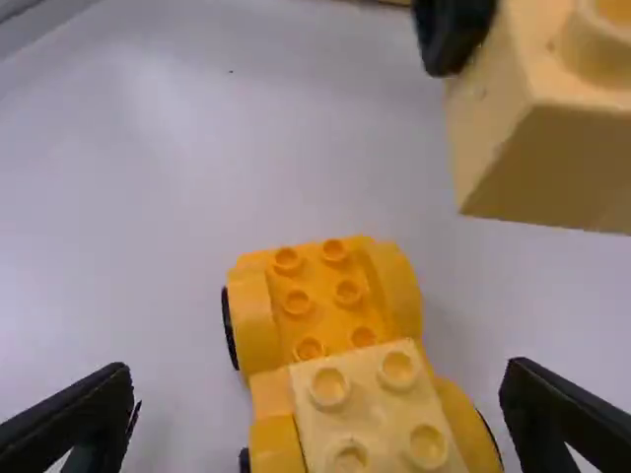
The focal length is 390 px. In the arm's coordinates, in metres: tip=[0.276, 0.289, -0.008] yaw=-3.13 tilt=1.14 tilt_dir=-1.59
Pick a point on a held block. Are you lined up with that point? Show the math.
Held block: pixel (551, 157)
Spot straight below the gripper: (319, 382)
Error right in the image ≈ 0.021 m
Error up in the image ≈ 0.000 m
Image right, in the arm's axes = (cos(yaw), sin(yaw)) = (cos(-3.13), sin(-3.13)) = (-1.000, -0.012)
Image up, in the arm's axes = (-sin(yaw), cos(yaw)) = (0.012, -1.000)
Move = error right × image right + error up × image up = 0.021 × (-1.000, -0.012) + 0.000 × (0.012, -1.000) = (-0.021, 0.000) m
New position = tip + move = (0.276, 0.289) + (-0.021, 0.000) = (0.255, 0.289) m
Length of the move = √((-0.021)² + 0.000²) = 0.021 m
Lined up (within 0.02 m)? 0.021 ≥ 0.02, so no
